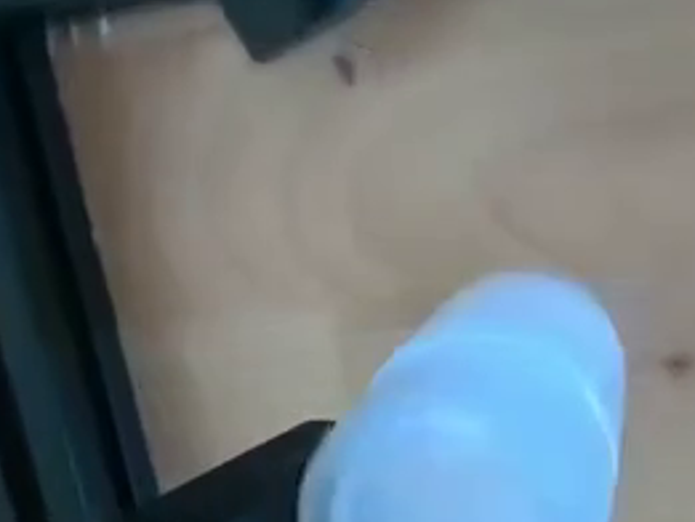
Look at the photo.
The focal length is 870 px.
lens-to-point at (400, 11) distance: 13.9 cm
3D distance between the point at (480, 57) and the point at (312, 163): 3.3 cm
depth to the point at (312, 163): 14.9 cm
